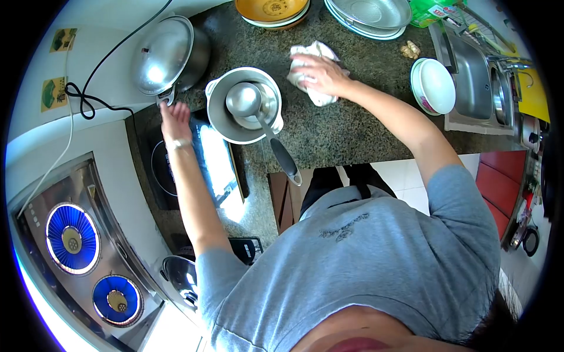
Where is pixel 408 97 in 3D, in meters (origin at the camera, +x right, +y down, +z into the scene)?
(0.376, -0.238, 0.400)

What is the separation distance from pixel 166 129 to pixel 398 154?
0.626m

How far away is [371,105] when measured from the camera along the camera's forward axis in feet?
1.040

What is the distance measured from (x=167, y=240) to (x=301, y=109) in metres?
0.812

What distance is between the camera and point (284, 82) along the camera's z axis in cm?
43.5

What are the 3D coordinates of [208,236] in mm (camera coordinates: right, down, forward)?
(-150, 121, 331)

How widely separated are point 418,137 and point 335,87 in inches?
8.24

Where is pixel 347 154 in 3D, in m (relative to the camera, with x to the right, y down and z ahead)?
(0.187, -0.065, 0.489)

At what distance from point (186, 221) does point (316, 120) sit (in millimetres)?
407

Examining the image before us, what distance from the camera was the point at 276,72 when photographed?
0.425m

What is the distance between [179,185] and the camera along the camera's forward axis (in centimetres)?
33.1

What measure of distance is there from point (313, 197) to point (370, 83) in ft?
1.410

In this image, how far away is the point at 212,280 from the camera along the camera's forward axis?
229 millimetres

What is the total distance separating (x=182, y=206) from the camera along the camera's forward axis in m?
0.336

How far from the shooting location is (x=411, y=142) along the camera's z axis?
0.268 m

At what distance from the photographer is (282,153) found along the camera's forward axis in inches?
12.67

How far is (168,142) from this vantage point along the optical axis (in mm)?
321

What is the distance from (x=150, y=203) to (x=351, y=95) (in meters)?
0.859
